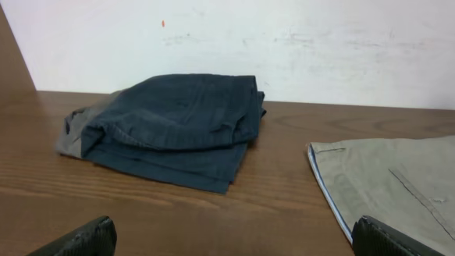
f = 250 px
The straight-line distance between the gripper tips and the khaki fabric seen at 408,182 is 37.2 centimeters.
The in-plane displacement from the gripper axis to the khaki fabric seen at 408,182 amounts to 25.3 centimeters right and 14.3 centimeters down.
